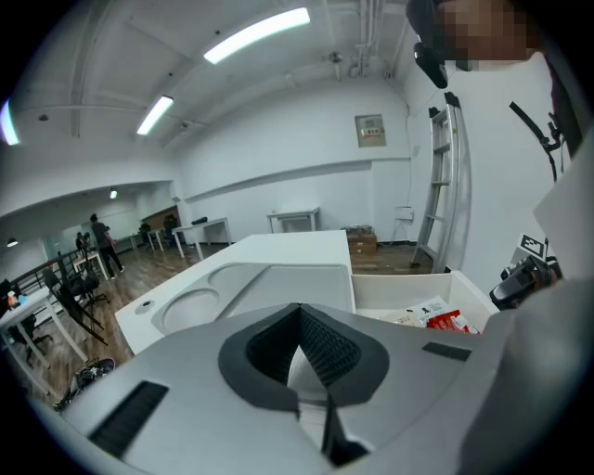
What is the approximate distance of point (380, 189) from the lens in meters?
2.087

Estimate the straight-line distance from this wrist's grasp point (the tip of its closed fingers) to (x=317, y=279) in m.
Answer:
0.087

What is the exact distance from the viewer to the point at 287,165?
236.7 cm

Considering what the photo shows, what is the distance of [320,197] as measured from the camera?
8.095 ft

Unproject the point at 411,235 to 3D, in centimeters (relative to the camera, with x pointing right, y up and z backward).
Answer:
(193.1, -1.8, -204.1)

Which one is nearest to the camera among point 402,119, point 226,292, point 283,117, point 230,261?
point 226,292

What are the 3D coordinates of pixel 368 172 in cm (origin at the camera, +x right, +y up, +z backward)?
(115.0, 104.4, -210.8)

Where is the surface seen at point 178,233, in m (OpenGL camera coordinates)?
(-3.909, 0.026, -3.726)

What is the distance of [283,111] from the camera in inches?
80.35

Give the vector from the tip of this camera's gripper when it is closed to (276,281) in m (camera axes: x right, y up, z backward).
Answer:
(-0.043, -0.018, -0.092)

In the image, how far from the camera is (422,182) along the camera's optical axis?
1.567m

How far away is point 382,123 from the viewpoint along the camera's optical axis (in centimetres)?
170.9

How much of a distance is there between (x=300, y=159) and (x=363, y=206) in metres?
1.378

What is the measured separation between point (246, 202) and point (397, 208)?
2.947 meters

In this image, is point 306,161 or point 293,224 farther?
point 293,224

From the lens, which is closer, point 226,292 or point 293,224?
point 226,292

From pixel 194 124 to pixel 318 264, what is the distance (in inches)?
155.20

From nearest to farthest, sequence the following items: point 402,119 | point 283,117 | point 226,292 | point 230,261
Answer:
point 226,292 → point 230,261 → point 402,119 → point 283,117

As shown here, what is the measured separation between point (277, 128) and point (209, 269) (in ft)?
8.782

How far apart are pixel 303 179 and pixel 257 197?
103.9 cm

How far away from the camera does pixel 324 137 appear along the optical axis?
204.8 cm

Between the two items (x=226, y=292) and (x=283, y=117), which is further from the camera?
(x=283, y=117)

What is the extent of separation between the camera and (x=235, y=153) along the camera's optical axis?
2.531 meters

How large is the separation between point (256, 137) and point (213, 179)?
4.705ft

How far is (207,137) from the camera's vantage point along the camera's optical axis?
255.6 cm

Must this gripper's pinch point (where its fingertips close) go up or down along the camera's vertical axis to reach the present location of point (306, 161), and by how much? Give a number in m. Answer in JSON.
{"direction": "up", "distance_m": 1.301}

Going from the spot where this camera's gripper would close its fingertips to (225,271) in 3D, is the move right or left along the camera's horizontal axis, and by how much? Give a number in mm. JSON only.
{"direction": "left", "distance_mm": 150}
